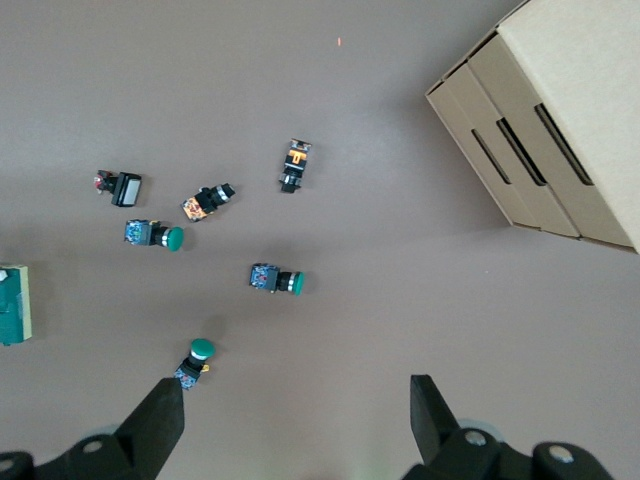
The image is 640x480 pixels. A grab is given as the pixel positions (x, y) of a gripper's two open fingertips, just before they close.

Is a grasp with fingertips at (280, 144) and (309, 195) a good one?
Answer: Yes

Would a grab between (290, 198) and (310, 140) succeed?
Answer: Yes

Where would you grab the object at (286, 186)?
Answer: [[279, 163], [311, 172]]

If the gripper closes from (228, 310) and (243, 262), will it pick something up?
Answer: No

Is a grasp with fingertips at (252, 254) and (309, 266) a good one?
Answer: No

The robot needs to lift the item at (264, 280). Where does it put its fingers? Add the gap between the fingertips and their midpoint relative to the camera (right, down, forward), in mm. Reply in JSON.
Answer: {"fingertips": [[274, 293], [281, 259]], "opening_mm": 55, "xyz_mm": [-69, 55, 602]}

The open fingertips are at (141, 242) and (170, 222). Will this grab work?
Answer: No

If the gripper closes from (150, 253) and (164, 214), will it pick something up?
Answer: Yes

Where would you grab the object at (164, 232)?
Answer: [[155, 250], [159, 215]]

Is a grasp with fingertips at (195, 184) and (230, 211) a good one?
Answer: Yes

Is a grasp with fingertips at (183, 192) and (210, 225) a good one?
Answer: Yes

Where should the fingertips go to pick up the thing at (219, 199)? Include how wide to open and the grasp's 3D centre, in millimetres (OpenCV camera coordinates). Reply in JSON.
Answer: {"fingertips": [[199, 183], [221, 214]], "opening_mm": 57, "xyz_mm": [-170, -64, 586]}

